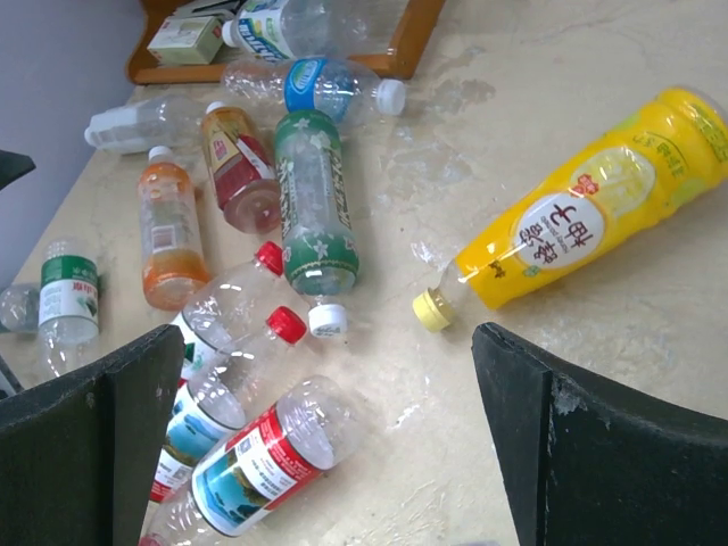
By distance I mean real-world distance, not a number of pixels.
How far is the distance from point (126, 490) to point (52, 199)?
2.631ft

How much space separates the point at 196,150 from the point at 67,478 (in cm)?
60.7

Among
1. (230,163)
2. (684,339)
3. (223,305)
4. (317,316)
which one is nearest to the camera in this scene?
(684,339)

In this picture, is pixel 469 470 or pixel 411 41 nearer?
pixel 469 470

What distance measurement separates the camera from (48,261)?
57.6cm

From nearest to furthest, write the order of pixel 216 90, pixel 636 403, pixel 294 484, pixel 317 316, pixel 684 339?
pixel 636 403 < pixel 684 339 < pixel 294 484 < pixel 317 316 < pixel 216 90

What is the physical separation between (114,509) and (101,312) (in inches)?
22.23

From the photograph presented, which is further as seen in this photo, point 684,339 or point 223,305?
point 223,305

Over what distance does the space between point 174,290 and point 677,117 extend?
0.427 metres

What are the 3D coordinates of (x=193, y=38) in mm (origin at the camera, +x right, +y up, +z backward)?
(-225, 311, -636)

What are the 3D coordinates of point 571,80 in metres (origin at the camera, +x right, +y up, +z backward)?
(0.173, 0.161, -0.421)

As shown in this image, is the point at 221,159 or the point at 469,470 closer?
the point at 469,470

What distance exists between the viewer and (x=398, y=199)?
1.486 ft

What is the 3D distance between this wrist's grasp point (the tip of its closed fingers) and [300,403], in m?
0.213

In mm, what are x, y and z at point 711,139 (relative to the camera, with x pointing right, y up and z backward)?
(196, 75, -288)

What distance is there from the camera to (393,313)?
411mm

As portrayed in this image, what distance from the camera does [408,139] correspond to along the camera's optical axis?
47.5 centimetres

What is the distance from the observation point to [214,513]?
1.131 ft

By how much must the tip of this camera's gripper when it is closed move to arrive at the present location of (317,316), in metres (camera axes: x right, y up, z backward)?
(-0.025, -0.017, -0.237)

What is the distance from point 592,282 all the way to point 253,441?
265 mm

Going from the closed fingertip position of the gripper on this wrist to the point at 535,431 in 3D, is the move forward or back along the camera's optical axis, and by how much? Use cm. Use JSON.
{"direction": "back", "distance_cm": 4.1}

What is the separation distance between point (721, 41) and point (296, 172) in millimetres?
338

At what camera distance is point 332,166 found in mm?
448

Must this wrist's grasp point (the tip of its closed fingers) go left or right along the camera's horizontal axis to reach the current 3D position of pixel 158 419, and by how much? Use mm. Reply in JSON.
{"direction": "left", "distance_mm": 43}

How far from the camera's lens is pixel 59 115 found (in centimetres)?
71.5

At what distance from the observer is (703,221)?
0.335m

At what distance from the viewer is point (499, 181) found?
1.359 ft
